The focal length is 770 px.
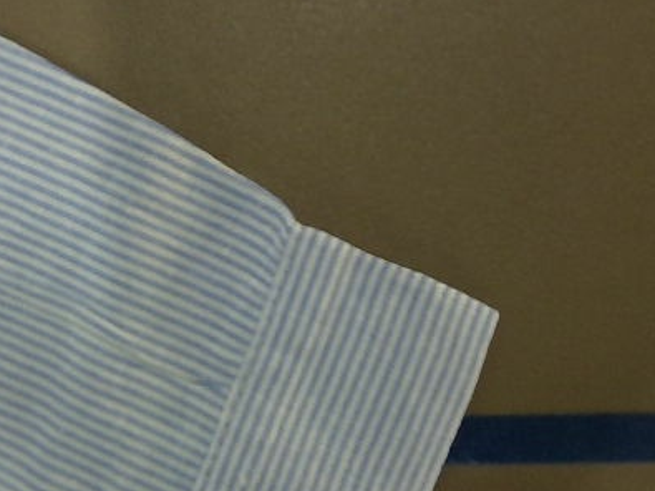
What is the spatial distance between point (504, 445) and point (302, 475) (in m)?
0.041

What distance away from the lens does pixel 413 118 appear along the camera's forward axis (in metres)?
0.154

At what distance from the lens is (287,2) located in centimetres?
15.3

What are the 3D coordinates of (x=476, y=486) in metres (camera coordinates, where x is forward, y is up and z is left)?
(0.156, -0.048, -0.030)

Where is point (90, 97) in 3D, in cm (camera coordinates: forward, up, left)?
(15.2, 3.0, 4.8)

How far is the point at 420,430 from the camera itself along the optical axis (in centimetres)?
15.2

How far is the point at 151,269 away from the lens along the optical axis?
151 millimetres

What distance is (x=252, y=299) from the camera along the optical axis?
150mm

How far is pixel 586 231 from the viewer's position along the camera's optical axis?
15.5 centimetres

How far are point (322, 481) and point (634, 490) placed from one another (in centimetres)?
6.2

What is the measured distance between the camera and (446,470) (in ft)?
0.510

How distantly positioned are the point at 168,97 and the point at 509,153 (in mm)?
69

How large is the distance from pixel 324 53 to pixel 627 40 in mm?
59

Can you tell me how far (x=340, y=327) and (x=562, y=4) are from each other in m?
0.076

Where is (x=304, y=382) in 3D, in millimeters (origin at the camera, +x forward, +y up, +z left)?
(149, -27, 5)

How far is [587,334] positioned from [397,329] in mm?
38

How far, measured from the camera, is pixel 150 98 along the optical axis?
153mm

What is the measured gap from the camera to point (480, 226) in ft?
0.508
